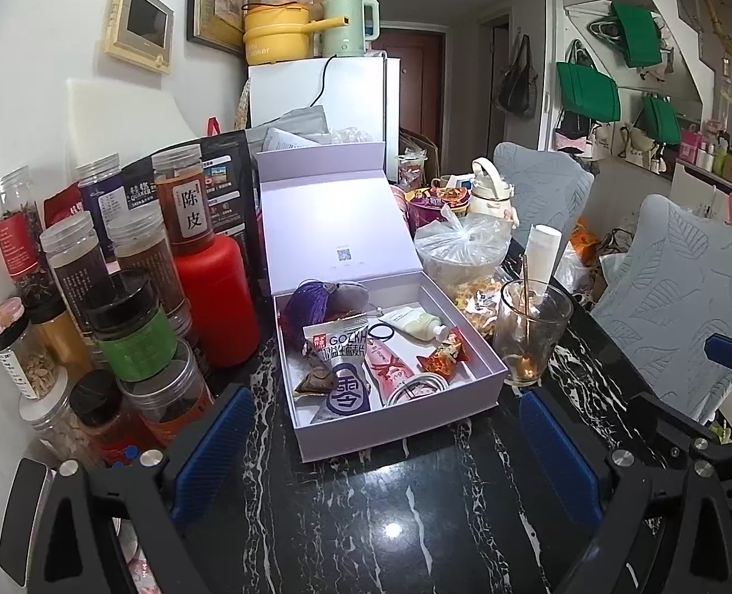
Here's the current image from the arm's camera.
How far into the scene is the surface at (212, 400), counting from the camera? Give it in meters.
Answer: 0.304 m
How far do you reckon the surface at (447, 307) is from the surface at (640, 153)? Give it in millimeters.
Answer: 2469 mm
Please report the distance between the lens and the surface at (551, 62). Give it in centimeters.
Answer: 141.0 cm
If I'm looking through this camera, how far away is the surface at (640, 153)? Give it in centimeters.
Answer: 165.0 cm
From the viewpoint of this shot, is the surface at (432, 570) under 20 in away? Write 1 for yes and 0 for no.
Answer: 1
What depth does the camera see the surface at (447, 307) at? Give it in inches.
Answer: 17.2 in
